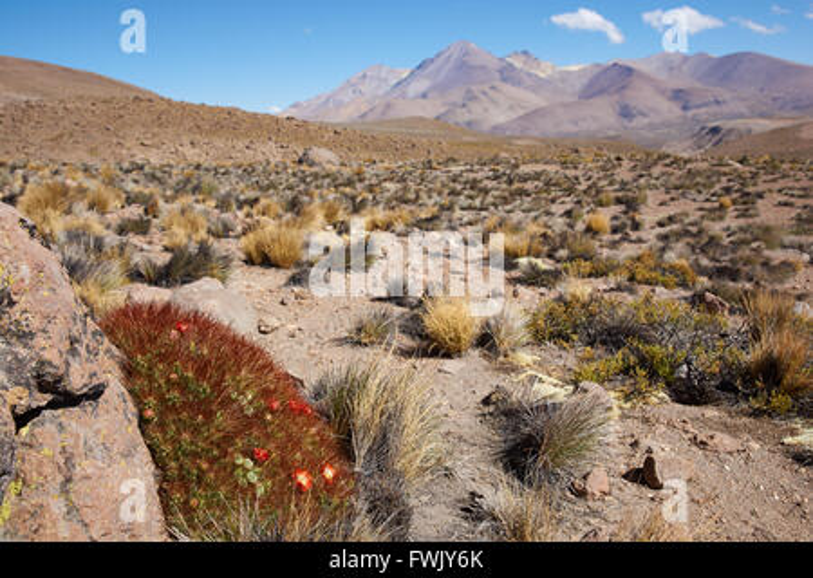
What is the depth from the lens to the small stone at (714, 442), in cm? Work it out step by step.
Edge pixels: (692, 441), (744, 445)
Real size across the view ≈ 37.8 cm
Size in the image = √((744 - 692)² + (445 - 441)²) = 52 px
Focal length ≈ 480 px
Distance from the camera = focal length × real size / size in the image = 480 × 37.8 / 52 = 348.9 cm
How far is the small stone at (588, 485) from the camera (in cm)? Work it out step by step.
Edge pixels: (571, 484), (610, 484)
Real size across the view ≈ 24.3 cm
Size in the image = 610 - 571 = 39 px
Distance from the camera = focal length × real size / size in the image = 480 × 24.3 / 39 = 299.1 cm
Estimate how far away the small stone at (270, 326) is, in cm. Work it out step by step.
Edge pixels: (257, 326), (280, 326)
Real size across the view ≈ 26.1 cm
Size in the image = 280 - 257 = 23 px
Distance from the camera = focal length × real size / size in the image = 480 × 26.1 / 23 = 544.7 cm
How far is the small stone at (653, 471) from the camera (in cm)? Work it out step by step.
Edge pixels: (648, 454), (659, 489)
Real size across the view ≈ 23.8 cm
Size in the image = √((659 - 648)² + (489 - 454)²) = 37 px
Distance from the camera = focal length × real size / size in the image = 480 × 23.8 / 37 = 308.8 cm
